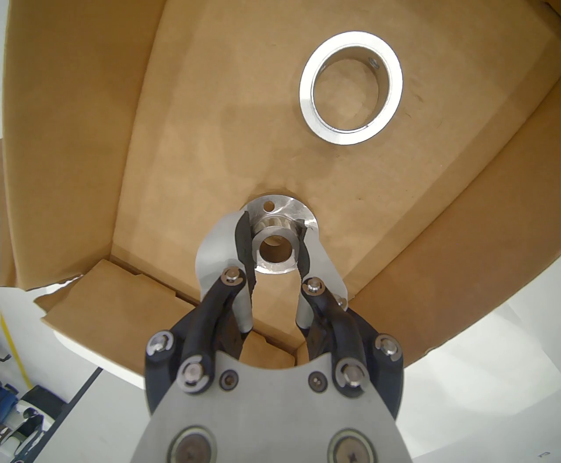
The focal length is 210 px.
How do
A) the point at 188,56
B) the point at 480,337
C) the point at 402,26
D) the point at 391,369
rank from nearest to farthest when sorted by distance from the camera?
the point at 391,369
the point at 402,26
the point at 188,56
the point at 480,337

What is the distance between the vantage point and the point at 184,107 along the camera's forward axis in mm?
125

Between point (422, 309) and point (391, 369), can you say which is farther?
point (422, 309)

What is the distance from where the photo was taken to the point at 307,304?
8.4 centimetres

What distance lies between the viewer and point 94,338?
5.89 inches

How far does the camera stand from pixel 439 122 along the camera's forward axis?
4.24 inches

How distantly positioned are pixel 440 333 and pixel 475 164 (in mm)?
96

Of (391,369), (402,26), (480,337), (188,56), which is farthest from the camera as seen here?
(480,337)

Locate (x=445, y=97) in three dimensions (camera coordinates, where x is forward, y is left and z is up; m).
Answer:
(0.102, -0.090, 0.071)

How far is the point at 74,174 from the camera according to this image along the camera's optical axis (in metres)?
0.12

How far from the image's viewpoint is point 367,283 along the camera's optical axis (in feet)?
0.53

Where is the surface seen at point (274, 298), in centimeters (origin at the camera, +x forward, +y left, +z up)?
(18.1, -0.1, -5.5)

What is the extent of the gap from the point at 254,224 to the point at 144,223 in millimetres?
100

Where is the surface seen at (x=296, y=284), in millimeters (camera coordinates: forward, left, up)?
(170, -19, -40)

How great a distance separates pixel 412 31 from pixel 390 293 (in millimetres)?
146

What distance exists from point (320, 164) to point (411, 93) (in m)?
0.06

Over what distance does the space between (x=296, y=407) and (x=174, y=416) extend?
0.03 meters

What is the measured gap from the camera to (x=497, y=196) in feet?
0.33

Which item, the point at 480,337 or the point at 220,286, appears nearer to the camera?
the point at 220,286

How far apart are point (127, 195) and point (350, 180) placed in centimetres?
16.3

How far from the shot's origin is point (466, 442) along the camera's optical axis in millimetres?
261

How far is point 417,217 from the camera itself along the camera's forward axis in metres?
0.13
